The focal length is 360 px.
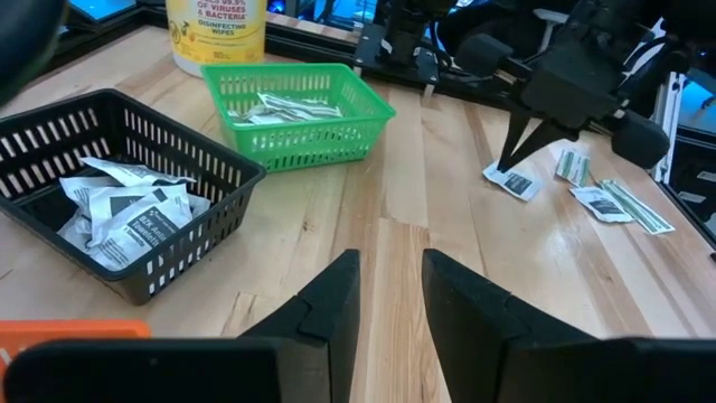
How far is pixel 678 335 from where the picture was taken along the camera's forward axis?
28.4 cm

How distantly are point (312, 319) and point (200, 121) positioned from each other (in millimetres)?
359

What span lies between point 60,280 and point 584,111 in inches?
14.16

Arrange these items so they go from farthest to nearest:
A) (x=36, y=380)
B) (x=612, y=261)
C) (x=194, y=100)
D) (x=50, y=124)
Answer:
(x=194, y=100), (x=612, y=261), (x=50, y=124), (x=36, y=380)

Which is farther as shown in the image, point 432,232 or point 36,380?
point 432,232

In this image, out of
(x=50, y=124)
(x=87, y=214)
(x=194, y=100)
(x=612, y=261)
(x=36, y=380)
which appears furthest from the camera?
(x=194, y=100)

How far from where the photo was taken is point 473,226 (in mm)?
334

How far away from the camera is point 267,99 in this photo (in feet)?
1.131

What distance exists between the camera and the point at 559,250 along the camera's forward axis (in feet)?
1.094

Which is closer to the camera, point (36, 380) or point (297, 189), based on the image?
point (36, 380)

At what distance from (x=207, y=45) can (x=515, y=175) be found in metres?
0.380

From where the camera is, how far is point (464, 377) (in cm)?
7.6

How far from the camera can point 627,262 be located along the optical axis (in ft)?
1.114

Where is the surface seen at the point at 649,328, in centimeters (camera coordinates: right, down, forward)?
(22.9, 9.8, 28.3)

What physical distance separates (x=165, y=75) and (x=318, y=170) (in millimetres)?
237

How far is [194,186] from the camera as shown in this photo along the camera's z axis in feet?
0.916

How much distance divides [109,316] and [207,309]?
0.053m

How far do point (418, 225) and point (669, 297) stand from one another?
229 millimetres

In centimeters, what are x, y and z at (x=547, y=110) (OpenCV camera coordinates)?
(13.6, -6.9, 26.2)

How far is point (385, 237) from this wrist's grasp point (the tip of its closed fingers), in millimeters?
190

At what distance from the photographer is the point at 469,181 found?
38.7 cm

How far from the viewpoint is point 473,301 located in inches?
2.82

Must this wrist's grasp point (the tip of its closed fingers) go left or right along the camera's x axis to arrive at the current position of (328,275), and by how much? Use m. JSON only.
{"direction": "left", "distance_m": 0.018}

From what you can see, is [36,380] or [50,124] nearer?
[36,380]

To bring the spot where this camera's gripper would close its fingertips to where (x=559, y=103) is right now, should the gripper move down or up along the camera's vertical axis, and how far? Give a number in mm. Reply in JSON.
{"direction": "up", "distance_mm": 91}

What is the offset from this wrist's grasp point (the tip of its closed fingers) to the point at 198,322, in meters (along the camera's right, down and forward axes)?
(-0.106, 0.051, 0.104)

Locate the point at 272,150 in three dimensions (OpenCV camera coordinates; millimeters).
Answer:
(-74, -46, 307)
